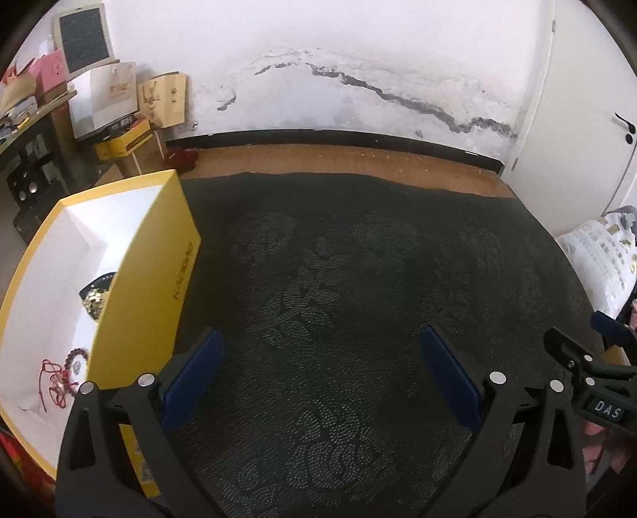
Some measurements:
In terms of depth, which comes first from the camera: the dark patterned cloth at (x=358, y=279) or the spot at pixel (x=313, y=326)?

The spot at pixel (x=313, y=326).

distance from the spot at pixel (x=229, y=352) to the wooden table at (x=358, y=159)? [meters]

1.357m.

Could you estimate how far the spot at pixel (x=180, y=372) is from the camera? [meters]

0.071m.

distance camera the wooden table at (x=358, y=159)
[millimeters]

1347mm.

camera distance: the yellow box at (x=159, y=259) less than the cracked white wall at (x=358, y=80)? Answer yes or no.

Yes.

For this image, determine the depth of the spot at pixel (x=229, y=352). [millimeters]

208mm.

